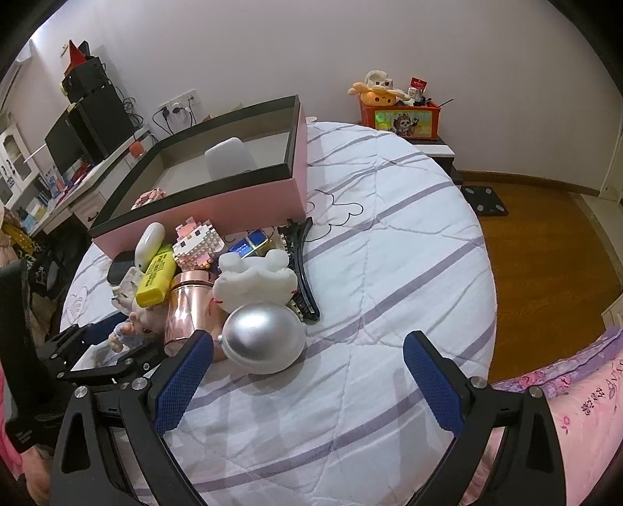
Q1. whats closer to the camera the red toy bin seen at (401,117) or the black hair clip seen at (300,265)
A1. black hair clip

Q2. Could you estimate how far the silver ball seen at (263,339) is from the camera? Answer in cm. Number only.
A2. 12.0

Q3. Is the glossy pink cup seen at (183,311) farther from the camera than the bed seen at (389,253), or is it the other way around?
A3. bed

